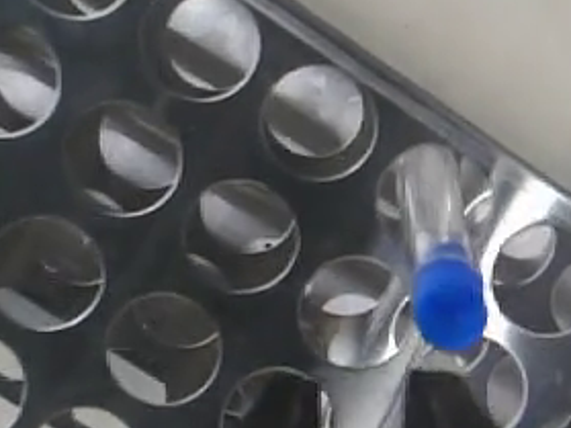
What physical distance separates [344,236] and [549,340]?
43mm

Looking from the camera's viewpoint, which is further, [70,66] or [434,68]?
[434,68]

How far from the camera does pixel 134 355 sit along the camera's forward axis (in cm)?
19.6

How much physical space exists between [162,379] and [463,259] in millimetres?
68

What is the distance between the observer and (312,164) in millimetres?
186

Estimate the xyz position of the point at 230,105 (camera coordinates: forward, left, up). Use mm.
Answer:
(184, 10, 20)

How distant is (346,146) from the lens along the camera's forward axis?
7.26 inches

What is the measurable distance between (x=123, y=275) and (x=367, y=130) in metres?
0.05

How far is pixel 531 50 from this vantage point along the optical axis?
10.48 inches

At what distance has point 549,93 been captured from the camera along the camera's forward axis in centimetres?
26.8

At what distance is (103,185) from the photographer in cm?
19.0

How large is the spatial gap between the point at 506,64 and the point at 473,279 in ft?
0.41

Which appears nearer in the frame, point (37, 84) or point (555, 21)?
point (37, 84)

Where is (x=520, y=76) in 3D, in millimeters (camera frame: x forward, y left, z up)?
(267, -64, 37)

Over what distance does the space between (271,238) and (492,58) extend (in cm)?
10.7

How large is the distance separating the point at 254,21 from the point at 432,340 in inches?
2.61

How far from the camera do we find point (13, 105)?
0.620ft

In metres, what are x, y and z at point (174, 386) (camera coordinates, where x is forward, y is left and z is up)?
(0.197, 0.021, -0.033)

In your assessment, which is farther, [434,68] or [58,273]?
[434,68]

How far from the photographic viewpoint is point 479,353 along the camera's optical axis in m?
0.19

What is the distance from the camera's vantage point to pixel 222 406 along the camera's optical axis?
194mm
